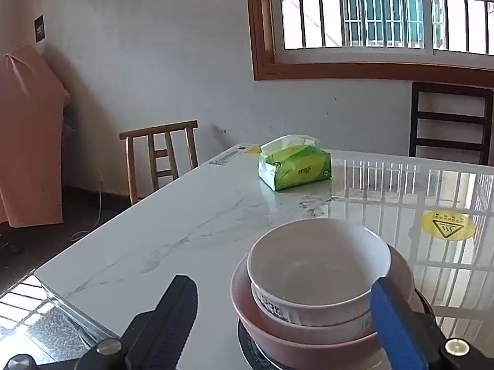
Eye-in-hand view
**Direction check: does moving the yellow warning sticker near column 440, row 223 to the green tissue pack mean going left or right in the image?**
Left

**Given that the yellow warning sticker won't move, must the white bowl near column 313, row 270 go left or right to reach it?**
Right

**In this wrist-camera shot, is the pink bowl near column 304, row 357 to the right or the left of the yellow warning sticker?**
Left

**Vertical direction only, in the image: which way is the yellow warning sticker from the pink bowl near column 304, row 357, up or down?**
Up

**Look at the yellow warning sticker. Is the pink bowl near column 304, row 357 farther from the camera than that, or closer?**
Closer

